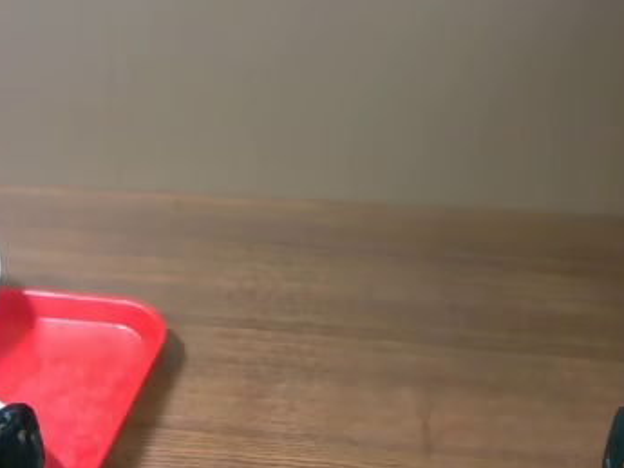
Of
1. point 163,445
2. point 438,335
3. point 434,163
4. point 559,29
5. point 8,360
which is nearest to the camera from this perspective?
point 163,445

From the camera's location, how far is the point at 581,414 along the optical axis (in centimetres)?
36.4

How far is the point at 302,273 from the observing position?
0.502m

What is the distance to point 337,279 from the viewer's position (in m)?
0.495

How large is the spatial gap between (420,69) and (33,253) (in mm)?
394

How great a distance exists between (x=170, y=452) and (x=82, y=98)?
1.336 feet

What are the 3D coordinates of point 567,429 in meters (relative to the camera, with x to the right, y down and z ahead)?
(0.154, 0.118, 0.353)

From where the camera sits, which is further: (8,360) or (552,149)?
(552,149)

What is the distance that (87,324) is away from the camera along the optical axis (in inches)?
16.49

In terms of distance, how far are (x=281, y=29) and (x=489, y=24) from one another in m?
0.198

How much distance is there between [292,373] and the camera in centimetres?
38.9

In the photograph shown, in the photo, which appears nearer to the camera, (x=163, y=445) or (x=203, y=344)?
(x=163, y=445)

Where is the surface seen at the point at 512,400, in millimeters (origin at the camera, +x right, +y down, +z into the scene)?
(128, 106, 373)

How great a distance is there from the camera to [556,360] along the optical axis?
410 millimetres

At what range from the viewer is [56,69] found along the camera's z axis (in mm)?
586

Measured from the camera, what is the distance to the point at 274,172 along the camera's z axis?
0.627 meters

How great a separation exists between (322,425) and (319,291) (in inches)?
5.64

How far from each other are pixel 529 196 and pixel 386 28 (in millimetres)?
237

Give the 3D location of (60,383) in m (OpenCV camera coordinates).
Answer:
(-0.155, 0.092, 0.366)

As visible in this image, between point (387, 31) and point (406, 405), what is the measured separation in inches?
13.93

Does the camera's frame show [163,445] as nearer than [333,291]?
Yes

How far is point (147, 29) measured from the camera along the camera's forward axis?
56.3cm

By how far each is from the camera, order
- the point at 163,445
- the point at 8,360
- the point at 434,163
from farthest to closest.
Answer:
the point at 434,163 → the point at 8,360 → the point at 163,445
